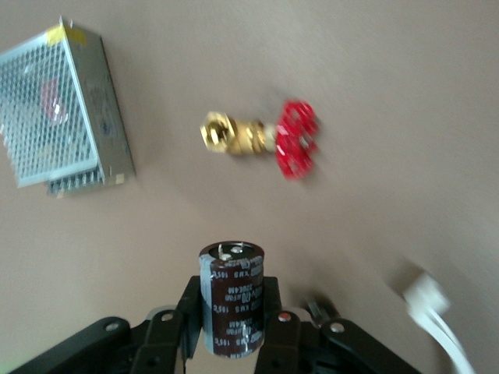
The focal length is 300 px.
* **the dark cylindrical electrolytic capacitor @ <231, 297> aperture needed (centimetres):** 2.6
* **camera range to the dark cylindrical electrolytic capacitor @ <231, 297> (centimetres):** 12.6
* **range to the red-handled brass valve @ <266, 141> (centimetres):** 20.9
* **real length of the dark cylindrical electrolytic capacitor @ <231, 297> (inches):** 2.0
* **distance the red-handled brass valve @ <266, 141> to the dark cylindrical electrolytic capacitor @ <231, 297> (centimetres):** 11.5
